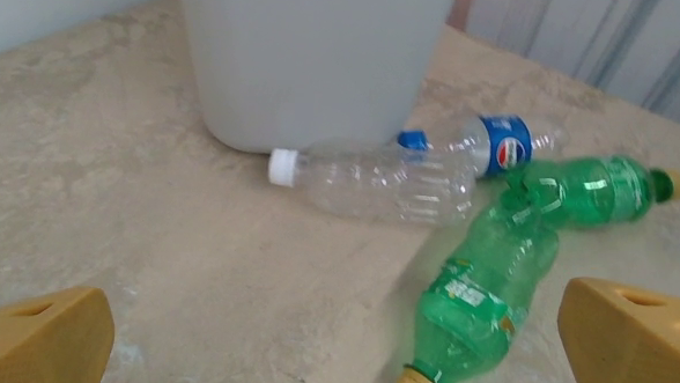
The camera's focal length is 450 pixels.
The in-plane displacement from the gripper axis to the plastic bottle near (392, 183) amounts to 0.05 meters right and 0.11 meters down.
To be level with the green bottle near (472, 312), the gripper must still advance 0.13 meters.
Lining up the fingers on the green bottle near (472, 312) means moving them 0.09 meters right and 0.15 meters down.
